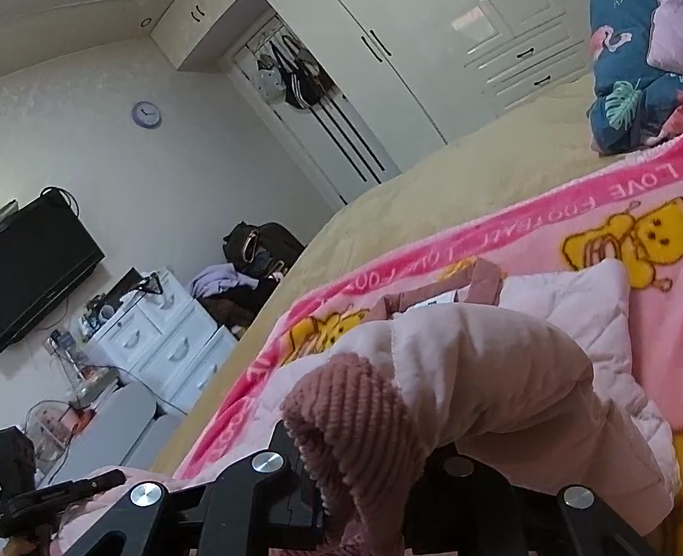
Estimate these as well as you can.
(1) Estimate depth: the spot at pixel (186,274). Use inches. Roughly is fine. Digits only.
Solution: 92
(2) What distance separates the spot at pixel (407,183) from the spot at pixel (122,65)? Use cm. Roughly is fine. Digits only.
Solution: 247
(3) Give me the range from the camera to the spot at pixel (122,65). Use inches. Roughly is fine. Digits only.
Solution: 94
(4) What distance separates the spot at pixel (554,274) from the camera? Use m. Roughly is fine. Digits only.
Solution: 0.45
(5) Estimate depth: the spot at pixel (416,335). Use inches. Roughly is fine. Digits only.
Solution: 4
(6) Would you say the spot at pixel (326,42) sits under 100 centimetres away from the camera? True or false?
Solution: False.
